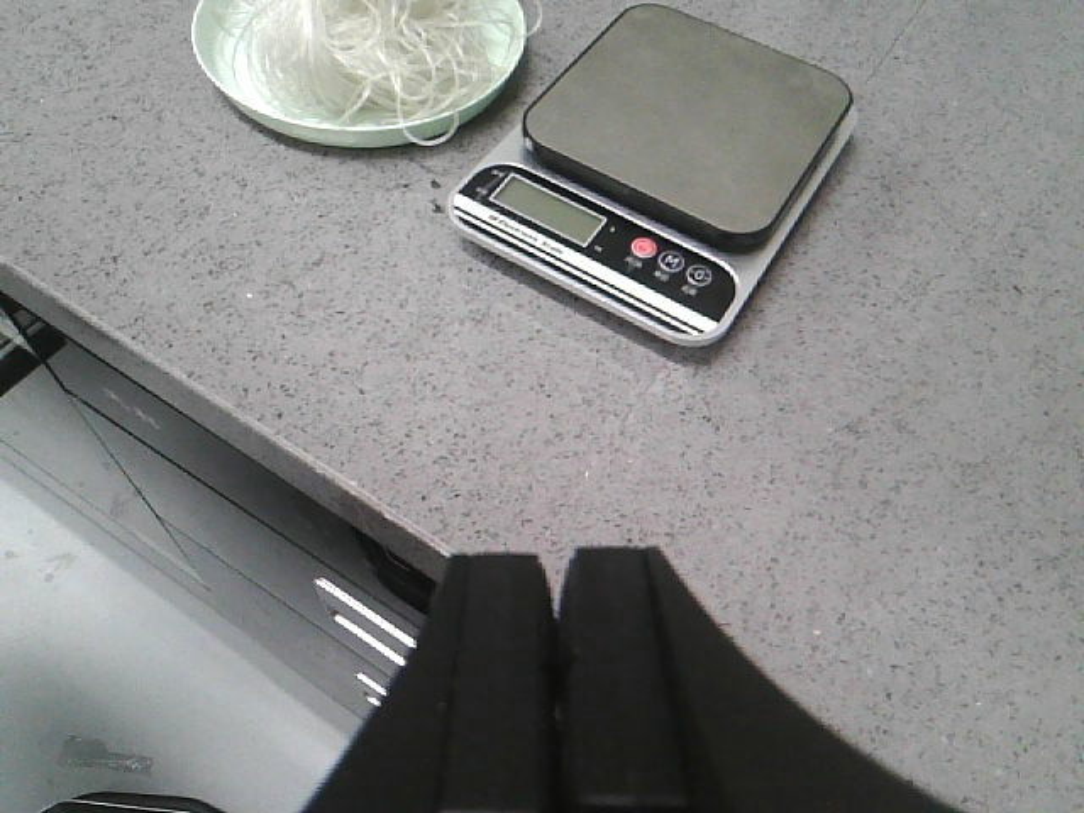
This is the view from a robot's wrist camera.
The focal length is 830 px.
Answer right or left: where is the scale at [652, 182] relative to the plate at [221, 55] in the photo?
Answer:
right
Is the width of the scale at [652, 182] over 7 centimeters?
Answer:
Yes.
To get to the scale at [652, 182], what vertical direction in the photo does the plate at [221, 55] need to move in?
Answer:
down
